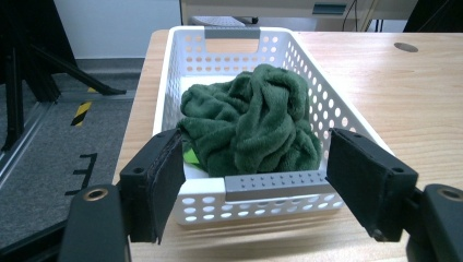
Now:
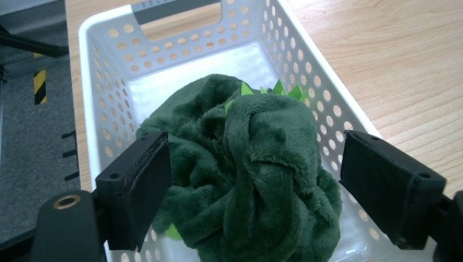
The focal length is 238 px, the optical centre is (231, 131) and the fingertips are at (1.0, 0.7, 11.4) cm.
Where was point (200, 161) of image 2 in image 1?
[225, 108]
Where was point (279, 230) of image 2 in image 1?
[274, 121]
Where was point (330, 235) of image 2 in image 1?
[309, 163]
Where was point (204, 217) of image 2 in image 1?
[222, 129]
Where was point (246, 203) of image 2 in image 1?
[256, 107]
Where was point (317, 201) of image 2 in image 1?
[303, 137]
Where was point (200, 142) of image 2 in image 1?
[227, 101]
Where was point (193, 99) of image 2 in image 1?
[227, 83]
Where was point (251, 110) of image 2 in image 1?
[269, 68]
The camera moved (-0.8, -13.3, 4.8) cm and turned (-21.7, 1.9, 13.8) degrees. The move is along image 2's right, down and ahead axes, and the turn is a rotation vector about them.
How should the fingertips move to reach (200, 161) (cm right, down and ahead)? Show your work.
Same point in image 1: (225, 108)
Lens distortion: small
Corrected for the turn = (225, 108) rotated by (21.7, -1.9, -13.8) degrees = (198, 13)
Disparity in y = 13 − 161 = -148 px
Pixels from centre = 13 − 131 = -118 px
Depth = (focal length × move down − pixels from centre × move ahead) / disparity = (238 × (-13.3) − (-118) × 4.8) / (-148) = (-3165.4 − (-566.4)) / (-148) = -2599 / (-148) = 17.6 cm
Right of the camera = (x − centre x) × depth / focal length = (200 − 231) × 17.6 / 238 = -2.3 cm
Down from the camera = (y − centre y) × depth / focal length = (161 − 131) × 17.6 / 238 = 2.2 cm
Offset = (right, down, depth) − fingertips = (-2.3, 2.2, 17.6) − (1.0, 0.7, 11.4) = (-3.3, 1.5, 6.2) cm
Between the fingers? no
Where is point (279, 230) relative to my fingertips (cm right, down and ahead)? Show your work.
Same point in image 1: (274, 121)
Lens distortion: small
Corrected for the turn = (274, 121) rotated by (21.7, -1.9, -13.8) degrees = (254, 15)
Disparity in y = 15 − 230 = -215 px
Pixels from centre = 15 − 131 = -116 px
Depth = (focal length × move down − pixels from centre × move ahead) / disparity = (238 × (-13.3) − (-116) × 4.8) / (-215) = (-3165.4 − (-556.8)) / (-215) = -2608.6 / (-215) = 12.1 cm
Right of the camera = (x − centre x) × depth / focal length = (279 − 231) × 12.1 / 238 = 2.4 cm
Down from the camera = (y − centre y) × depth / focal length = (230 − 131) × 12.1 / 238 = 5.0 cm
Offset = (right, down, depth) − fingertips = (2.4, 5.0, 12.1) − (1.0, 0.7, 11.4) = (1.4, 4.3, 0.7) cm
Between the fingers? no
